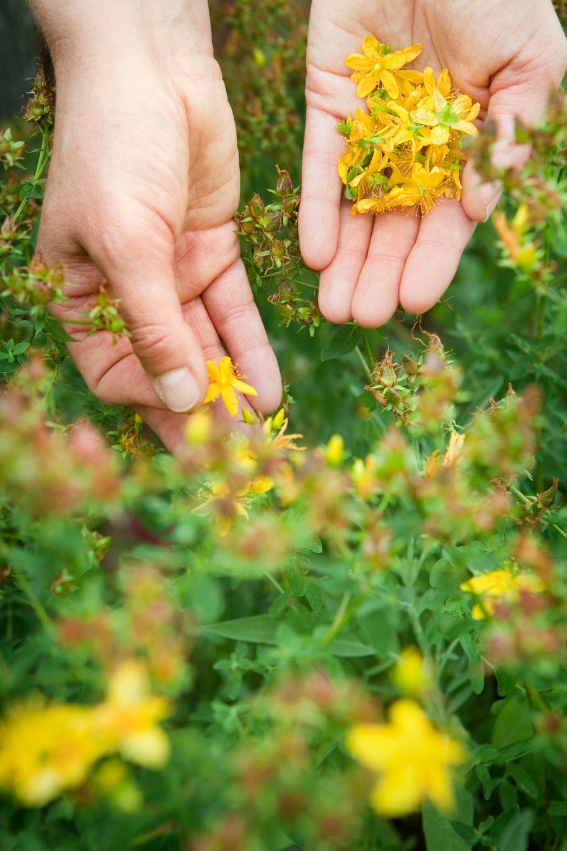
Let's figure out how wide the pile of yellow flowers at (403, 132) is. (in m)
Just about 0.059 m.
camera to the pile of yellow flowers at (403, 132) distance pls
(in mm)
468 mm from the camera.
